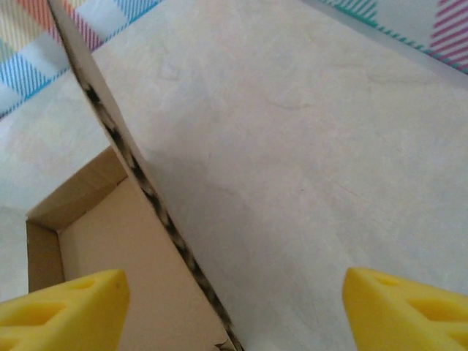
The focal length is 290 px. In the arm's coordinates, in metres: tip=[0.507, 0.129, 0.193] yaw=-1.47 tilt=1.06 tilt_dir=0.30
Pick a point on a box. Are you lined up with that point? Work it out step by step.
Box: pixel (96, 224)
Spot straight below the gripper: (306, 328)
Error right in the picture: about -0.266 m
Error up in the picture: about 0.134 m
Picture right, in the arm's axes = (cos(yaw), sin(yaw)) = (cos(-1.47), sin(-1.47)) = (0.101, -0.995)
Picture up, in the arm's axes = (-sin(yaw), cos(yaw)) = (0.995, 0.101)
Move = error right * picture right + error up * picture up = -0.266 * (0.101, -0.995) + 0.134 * (0.995, 0.101) = (0.106, 0.278) m
New position = tip + move = (0.507, 0.129) + (0.106, 0.278) = (0.613, 0.407) m
Length of the move = sqrt(0.106^2 + 0.278^2) = 0.298 m
Lined up (within 0.02 m)? 0.298 >= 0.02, so no
